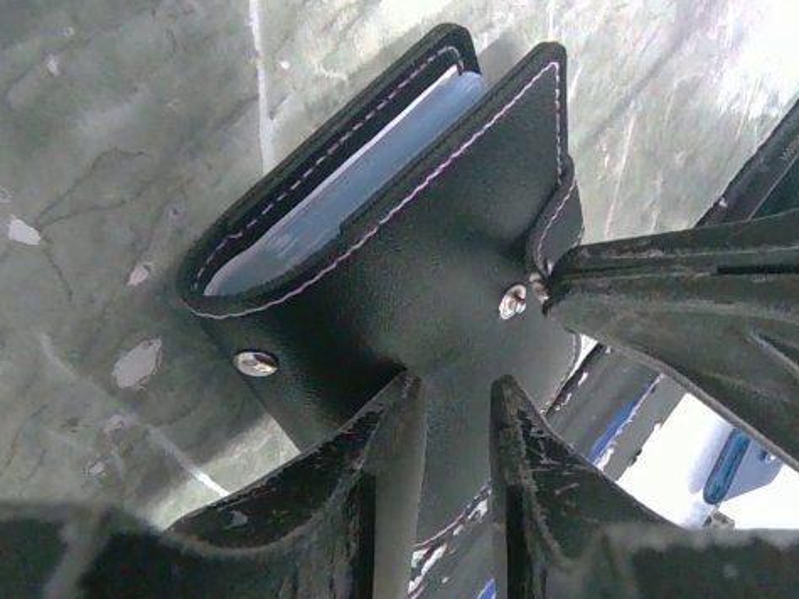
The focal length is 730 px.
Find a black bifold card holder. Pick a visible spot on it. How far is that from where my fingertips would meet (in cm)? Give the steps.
Where the fingertips would meet: at (453, 383), depth ≈ 14.9 cm
Black bifold card holder: at (363, 272), depth ≈ 11.5 cm
Ahead = object depth - fingertip depth = 11.5 - 14.9 = -3.4 cm
Right of the fingertips ≈ -1.3 cm
Down from the fingertips ≈ -2.1 cm
Total distance = √(ahead² + right² + down²) = √((-3.4)² + (-1.3)² + (-2.1)²) = 4.2 cm
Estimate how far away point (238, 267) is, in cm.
11.3
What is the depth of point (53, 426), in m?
0.10
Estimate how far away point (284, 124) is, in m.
0.11
